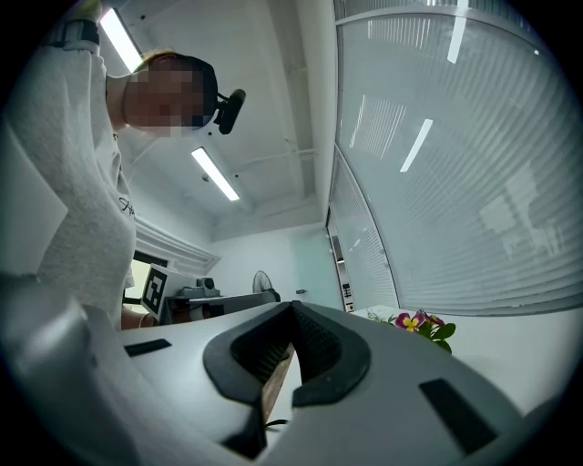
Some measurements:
[request] Let me check the distance from point [275, 132] to point [386, 234]. Use cm.
[reply] ~232cm
[request] Let me check the distance from point [189, 266] to point [170, 202]. Use cm.
[reply] ~147cm
[request] Let me check the distance from point [309, 124] to point [238, 256]. Use cm.
[reply] ~309cm
[request] How far back from the lens is point [275, 132]? Use cm.
[reply] ~201cm
[request] Now determine: point [189, 266] or point [170, 202], which is farther from the camera?
[reply] point [189, 266]
